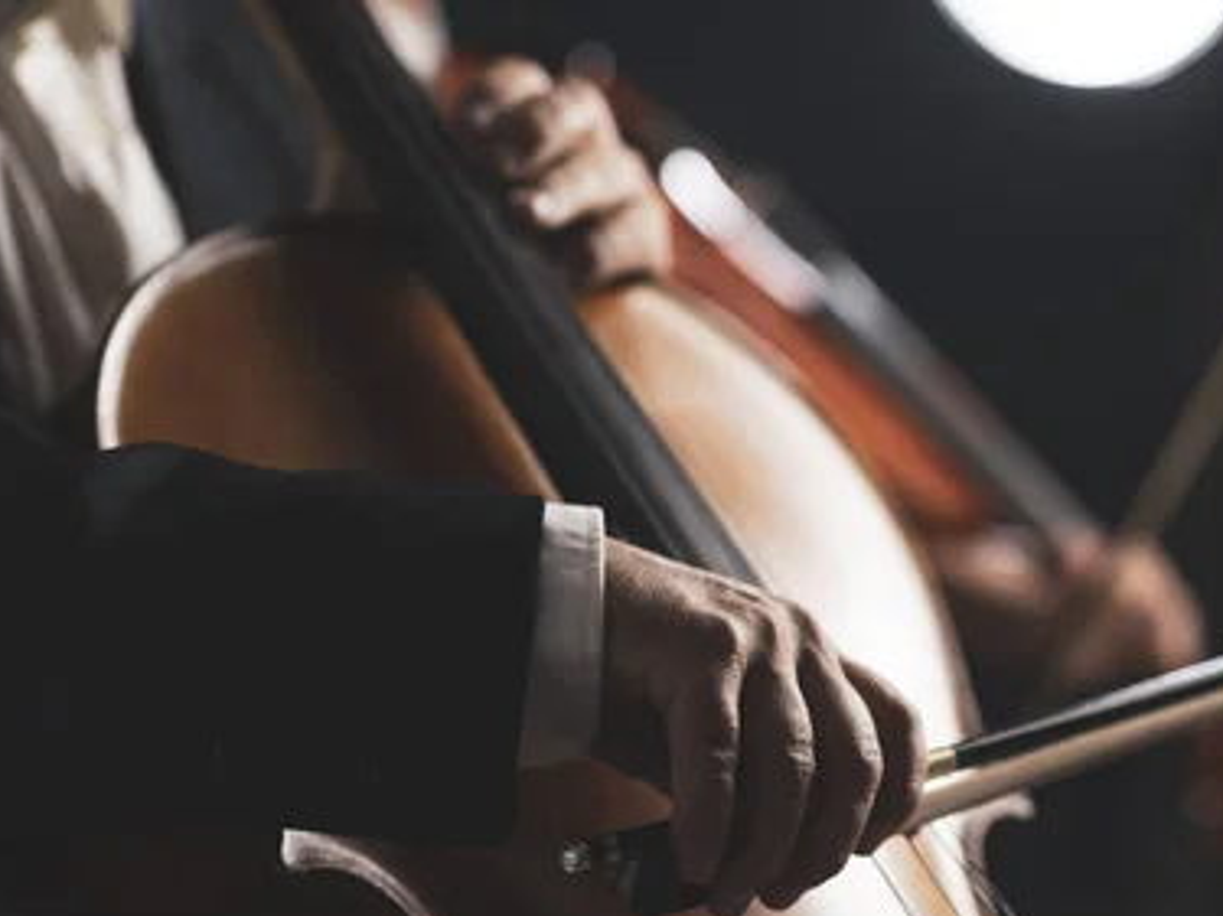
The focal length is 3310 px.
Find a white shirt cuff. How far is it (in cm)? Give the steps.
Location: (565, 640)
Endpoints: (552, 764), (575, 510)
Size in the image = sqrt((575 - 552)**2 + (764 - 510)**2) = 255 px
Actual size ~ 7.5 cm
Depth = focal length * actual size / size in the image = 3310 * 7.5 / 255 = 97.4 cm
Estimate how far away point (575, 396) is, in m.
1.151
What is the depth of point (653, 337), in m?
1.342
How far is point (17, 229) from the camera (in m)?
1.249
